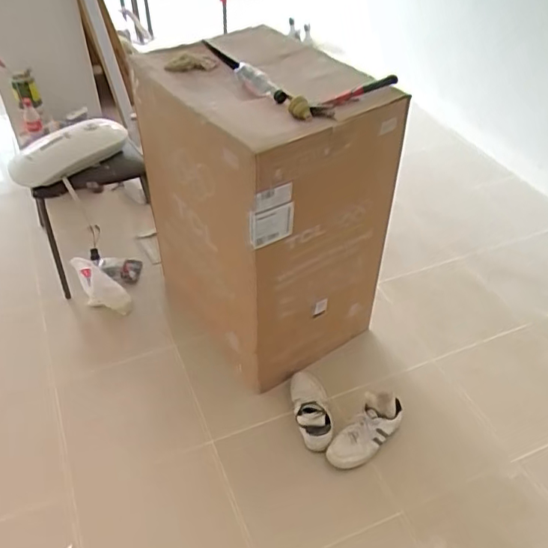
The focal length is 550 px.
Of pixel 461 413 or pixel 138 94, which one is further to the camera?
pixel 461 413

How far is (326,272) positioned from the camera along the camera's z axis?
1.670 meters

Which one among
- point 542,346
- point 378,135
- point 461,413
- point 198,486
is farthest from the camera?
point 542,346

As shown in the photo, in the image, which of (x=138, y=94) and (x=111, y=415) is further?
(x=111, y=415)

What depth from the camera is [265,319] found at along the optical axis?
64.03 inches

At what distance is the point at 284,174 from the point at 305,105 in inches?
6.91

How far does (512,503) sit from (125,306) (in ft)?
4.875

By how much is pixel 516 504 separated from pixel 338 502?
1.708ft

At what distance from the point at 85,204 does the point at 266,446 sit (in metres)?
1.483

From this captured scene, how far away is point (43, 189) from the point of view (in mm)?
1863

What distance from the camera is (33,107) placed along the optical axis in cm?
239.5

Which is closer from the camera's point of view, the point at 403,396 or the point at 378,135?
the point at 378,135

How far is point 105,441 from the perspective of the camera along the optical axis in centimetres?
176.9

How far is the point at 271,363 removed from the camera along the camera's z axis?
5.839 ft

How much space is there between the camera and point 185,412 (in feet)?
5.955

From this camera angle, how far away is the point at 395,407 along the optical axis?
5.552 feet

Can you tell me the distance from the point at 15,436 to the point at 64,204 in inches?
49.58

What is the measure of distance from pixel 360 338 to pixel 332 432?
430 millimetres

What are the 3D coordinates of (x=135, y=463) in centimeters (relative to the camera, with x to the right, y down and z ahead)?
(-42.9, 58.7, 170.4)

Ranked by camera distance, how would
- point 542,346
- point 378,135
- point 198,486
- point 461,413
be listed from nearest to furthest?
1. point 378,135
2. point 198,486
3. point 461,413
4. point 542,346

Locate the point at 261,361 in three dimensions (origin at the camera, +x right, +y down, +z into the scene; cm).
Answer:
(-4.0, 28.0, 176.9)

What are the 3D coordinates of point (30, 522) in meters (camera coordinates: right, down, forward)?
(-0.689, 0.704, 1.558)

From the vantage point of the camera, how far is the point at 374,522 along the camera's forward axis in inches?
60.25
